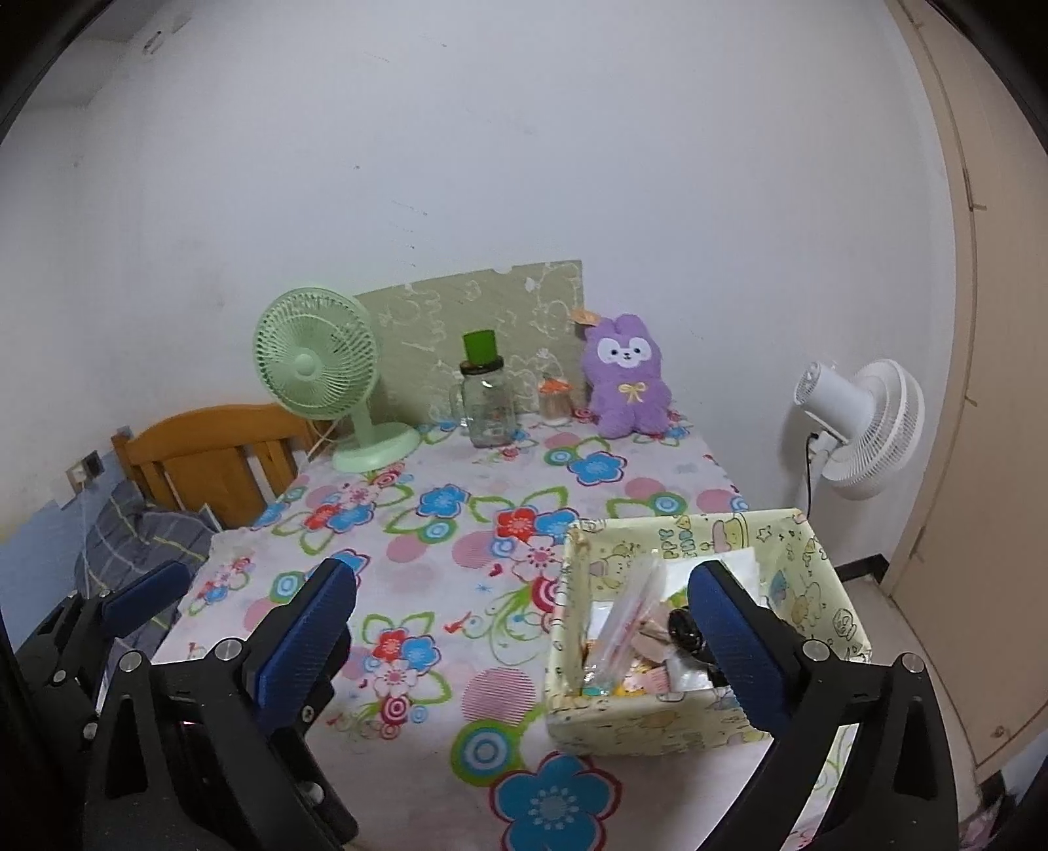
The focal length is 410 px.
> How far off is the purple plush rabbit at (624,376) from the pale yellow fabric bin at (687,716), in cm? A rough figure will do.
53 centimeters
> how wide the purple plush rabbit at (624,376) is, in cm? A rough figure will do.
13 centimeters
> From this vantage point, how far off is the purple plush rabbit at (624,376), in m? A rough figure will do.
0.62 meters
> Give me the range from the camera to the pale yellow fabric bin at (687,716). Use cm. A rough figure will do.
16 centimeters
